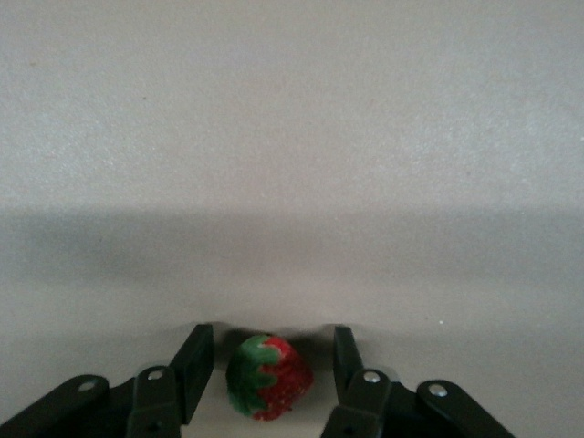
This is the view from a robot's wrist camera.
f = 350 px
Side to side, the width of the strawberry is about 0.03 m.
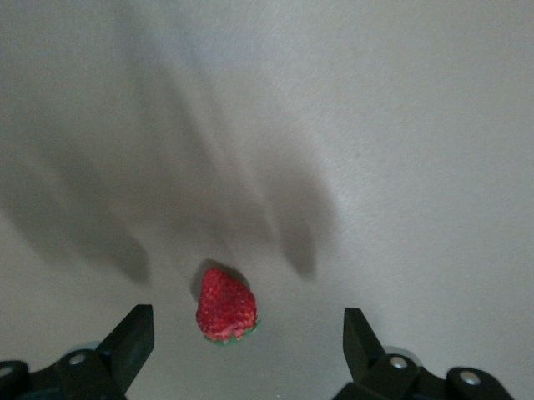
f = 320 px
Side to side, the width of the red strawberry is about 0.03 m.
